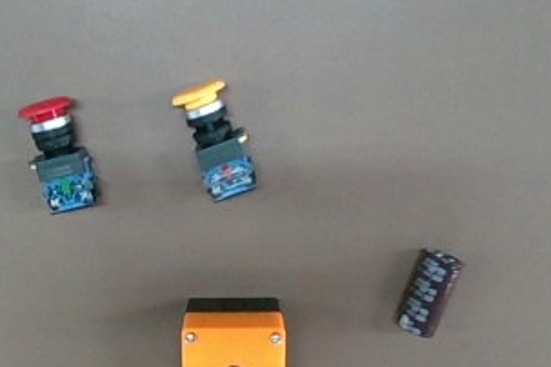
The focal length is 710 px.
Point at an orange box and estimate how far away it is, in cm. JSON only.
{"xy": [231, 335], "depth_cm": 48.4}
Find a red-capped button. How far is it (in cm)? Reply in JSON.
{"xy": [53, 108], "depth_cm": 47.7}
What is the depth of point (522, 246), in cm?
53.3
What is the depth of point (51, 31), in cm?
49.4
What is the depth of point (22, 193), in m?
0.522
